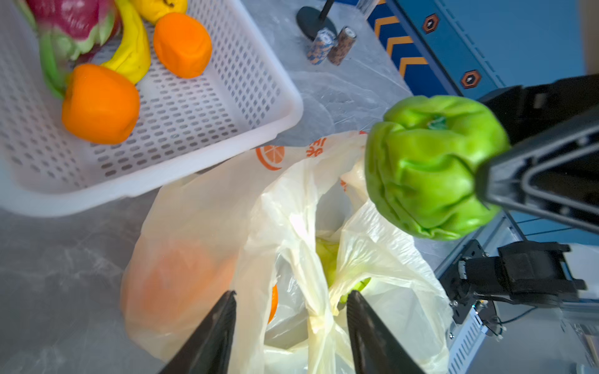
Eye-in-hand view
- To help a person at the camera spot the dragon fruit @ (73, 25), should I tell them it's left or right of the orange @ (182, 38)?
(a) right
(b) left
- (b) left
- If the arm slides the dragon fruit @ (73, 25) to the left in the image, does that move it away from or toward the orange @ (182, 38)?
(a) away from
(b) toward
- (a) away from
